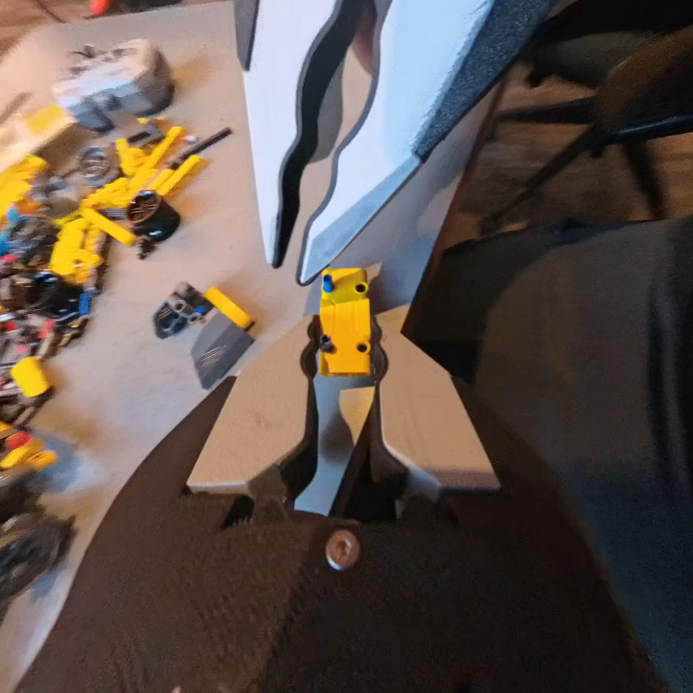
Guess how far the surface at (x=667, y=69) is from the lens. A rough figure will do.

8 inches

Give the depth of the surface at (x=587, y=430) relative to the camera. A rough figure will do.

8 inches

camera to the surface at (x=513, y=368) distance pls
A rough figure will do.

9 inches

